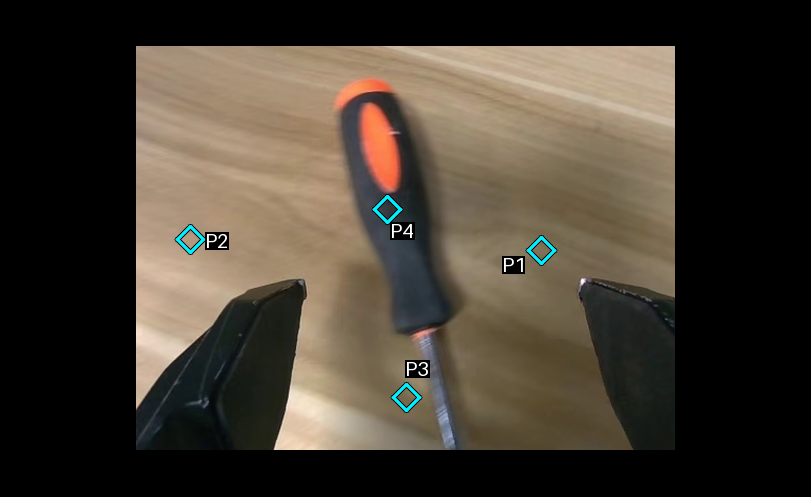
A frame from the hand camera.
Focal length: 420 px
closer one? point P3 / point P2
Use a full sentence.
Between point P2 and point P3, the nearer to the camera turns out to be point P3.
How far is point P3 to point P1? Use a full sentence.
Point P1 lies at a distance from point P3 of about 66 mm.
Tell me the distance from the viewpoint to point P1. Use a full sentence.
The camera sees point P1 at a depth of 139 mm.
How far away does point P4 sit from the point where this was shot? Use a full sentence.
The picture puts point P4 at a depth of 128 mm.
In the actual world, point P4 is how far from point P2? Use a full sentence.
Measured in 3D, the distance from point P4 to point P2 is 69 mm.
